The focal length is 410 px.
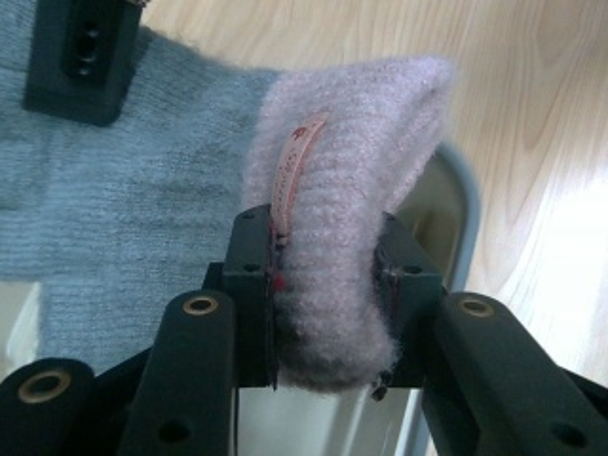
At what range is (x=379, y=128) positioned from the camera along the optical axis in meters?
0.096

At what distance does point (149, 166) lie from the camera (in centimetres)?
12.0

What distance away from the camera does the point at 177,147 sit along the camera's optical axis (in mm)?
123

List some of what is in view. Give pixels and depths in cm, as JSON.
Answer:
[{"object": "knit glove", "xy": [149, 206], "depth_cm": 11.9}]

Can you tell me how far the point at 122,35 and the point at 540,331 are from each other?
9.03 inches

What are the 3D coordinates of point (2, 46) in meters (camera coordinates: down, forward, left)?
(-0.052, 0.111, 0.086)

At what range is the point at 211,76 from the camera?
13.2 centimetres

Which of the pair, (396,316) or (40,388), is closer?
(40,388)

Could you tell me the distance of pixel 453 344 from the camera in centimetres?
6.7

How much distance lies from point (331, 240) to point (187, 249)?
0.052 meters

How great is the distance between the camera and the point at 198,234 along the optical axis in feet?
0.396

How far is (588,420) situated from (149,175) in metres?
0.112

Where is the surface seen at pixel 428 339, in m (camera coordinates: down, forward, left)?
(0.021, 0.079, -0.023)

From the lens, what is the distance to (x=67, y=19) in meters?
0.098

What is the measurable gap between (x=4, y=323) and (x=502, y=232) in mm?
316

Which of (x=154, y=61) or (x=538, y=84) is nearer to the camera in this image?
(x=154, y=61)

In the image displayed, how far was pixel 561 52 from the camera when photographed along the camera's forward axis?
0.875ft

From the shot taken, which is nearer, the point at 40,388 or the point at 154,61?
the point at 40,388
